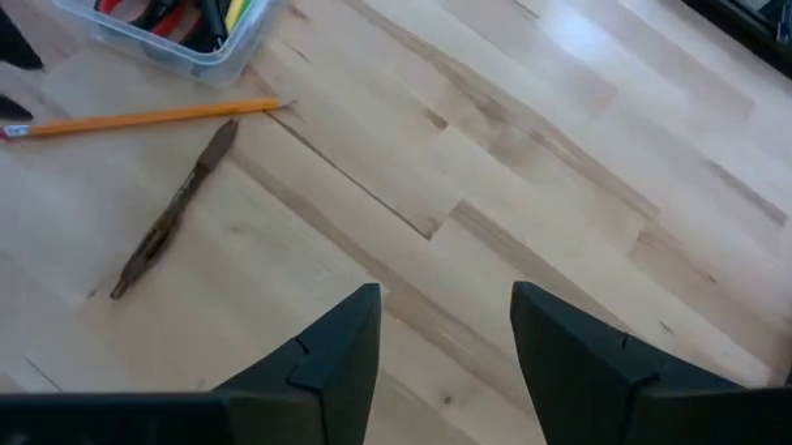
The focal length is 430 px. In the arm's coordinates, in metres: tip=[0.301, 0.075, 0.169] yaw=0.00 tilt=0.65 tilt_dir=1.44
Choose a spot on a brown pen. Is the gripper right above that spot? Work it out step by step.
Brown pen: at (174, 210)
Going straight down, the gripper lands at: (401, 338)
Gap right in the image ≈ -0.155 m
Gap up in the image ≈ 0.081 m
Image right, in the arm's axes = (cos(yaw), sin(yaw)) = (cos(0.00), sin(0.00)) = (1.000, 0.000)
Image up, in the arm's axes = (-sin(yaw), cos(yaw)) = (0.000, 1.000)
Move = gap right × image right + gap up × image up = -0.155 × (1.000, 0.000) + 0.081 × (0.000, 1.000) = (-0.155, 0.081) m
Goal = tip + move = (0.301, 0.075) + (-0.155, 0.081) = (0.146, 0.156) m
Distance to move = √((-0.155)² + 0.081²) = 0.175 m
Lined up (within 0.02 m)? 0.175 ≥ 0.02, so no
